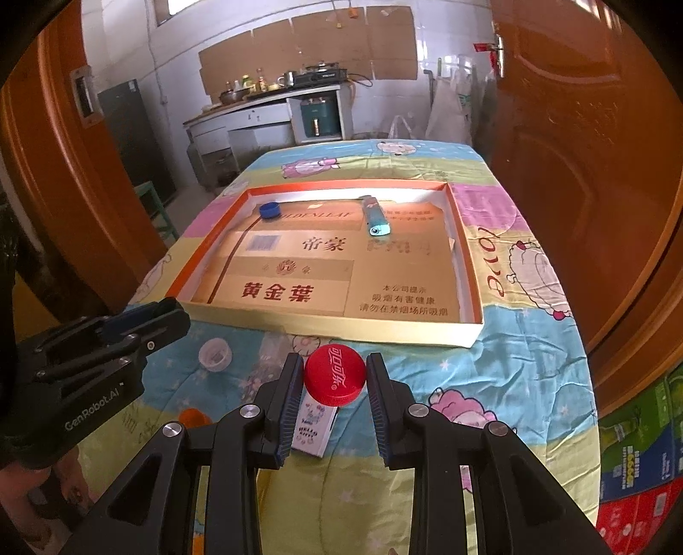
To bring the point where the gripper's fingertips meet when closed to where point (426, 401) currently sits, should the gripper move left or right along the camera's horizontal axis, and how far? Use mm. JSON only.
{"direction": "right", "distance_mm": 64}

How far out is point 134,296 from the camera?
0.29m

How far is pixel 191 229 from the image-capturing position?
387mm

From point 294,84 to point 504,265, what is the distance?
1641 millimetres

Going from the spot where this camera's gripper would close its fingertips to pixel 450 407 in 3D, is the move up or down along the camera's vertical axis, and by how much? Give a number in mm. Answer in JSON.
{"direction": "down", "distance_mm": 46}

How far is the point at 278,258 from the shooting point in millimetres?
288

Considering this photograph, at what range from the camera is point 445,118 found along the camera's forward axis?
1099mm

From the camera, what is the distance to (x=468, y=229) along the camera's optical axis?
0.29m

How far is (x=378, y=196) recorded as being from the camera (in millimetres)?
348

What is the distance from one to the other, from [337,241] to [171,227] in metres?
1.66

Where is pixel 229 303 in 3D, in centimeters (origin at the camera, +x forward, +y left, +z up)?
(26.1, 11.2, -1.1)

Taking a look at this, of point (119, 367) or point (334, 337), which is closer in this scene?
point (119, 367)

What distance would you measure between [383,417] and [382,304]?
165 mm

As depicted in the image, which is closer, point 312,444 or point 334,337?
point 312,444

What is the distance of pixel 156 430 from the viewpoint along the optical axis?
0.17 meters

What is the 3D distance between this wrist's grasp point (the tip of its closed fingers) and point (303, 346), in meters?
0.09

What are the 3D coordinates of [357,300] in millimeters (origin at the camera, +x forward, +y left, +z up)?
(240, -19, -8)

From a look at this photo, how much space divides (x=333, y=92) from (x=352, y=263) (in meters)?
1.65

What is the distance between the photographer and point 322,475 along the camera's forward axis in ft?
0.48

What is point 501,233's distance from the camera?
284 millimetres

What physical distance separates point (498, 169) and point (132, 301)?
46.01 inches

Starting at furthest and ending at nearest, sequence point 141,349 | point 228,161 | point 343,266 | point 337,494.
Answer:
point 228,161 → point 343,266 → point 337,494 → point 141,349

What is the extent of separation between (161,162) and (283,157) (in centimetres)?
251.8

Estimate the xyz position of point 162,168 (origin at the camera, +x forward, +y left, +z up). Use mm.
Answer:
(2120, 1849, 1316)

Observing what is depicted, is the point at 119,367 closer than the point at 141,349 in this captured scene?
Yes

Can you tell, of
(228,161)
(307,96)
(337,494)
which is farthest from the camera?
(228,161)

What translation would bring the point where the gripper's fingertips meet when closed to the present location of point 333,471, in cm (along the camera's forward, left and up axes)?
(1.8, 0.3, -8.3)
